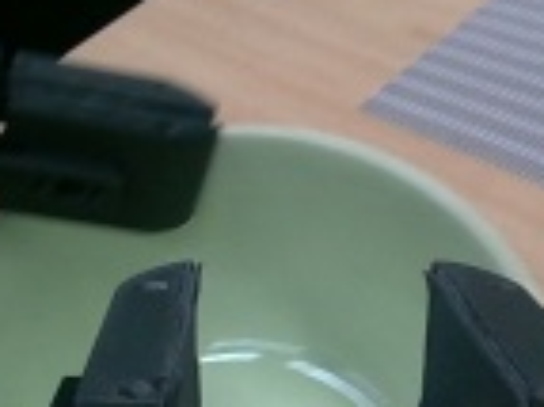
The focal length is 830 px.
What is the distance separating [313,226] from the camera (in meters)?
0.174

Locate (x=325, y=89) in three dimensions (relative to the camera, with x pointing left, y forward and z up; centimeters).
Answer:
(-2.3, 37.2, 4.9)

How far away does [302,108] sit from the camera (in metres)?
0.366

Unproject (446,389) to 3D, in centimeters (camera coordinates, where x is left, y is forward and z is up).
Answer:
(-1.9, 8.9, -2.0)

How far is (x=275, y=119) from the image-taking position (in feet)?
1.195

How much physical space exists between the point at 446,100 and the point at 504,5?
69mm

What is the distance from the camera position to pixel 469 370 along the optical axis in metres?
0.084

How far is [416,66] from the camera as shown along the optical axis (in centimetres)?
36.6

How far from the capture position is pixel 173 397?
0.244ft

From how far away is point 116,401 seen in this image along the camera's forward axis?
0.234 feet

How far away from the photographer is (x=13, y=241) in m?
0.168
